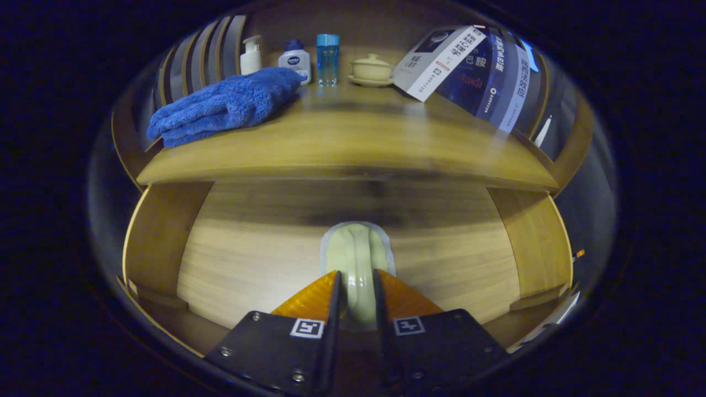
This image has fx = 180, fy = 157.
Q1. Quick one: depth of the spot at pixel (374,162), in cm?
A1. 11

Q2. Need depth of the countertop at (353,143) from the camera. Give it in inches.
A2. 5

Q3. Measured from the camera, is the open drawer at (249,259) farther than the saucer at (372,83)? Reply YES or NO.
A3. NO

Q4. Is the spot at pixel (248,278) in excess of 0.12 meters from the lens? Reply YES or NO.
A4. YES

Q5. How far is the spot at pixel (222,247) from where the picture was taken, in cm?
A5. 18

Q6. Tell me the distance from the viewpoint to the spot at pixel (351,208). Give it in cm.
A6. 22

